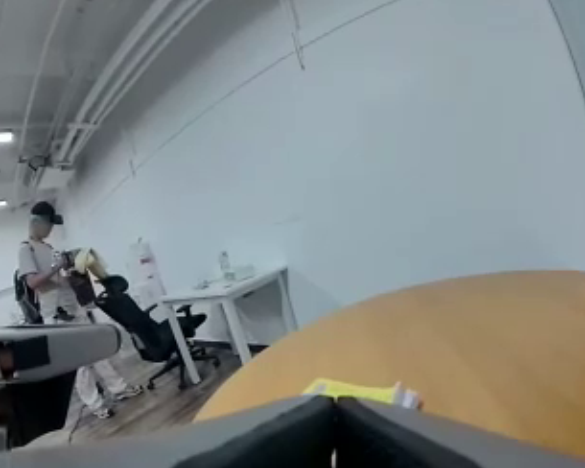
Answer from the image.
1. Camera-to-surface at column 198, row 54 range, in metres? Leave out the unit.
2.48
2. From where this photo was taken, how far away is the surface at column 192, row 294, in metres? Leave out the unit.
2.02
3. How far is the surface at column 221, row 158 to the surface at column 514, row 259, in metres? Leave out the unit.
2.26
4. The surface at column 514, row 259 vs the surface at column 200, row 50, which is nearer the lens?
surface at column 514, row 259
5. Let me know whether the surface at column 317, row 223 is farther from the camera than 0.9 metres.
Yes.
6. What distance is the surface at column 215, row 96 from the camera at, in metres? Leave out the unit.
2.39
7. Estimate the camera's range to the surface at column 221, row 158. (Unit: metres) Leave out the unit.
2.44
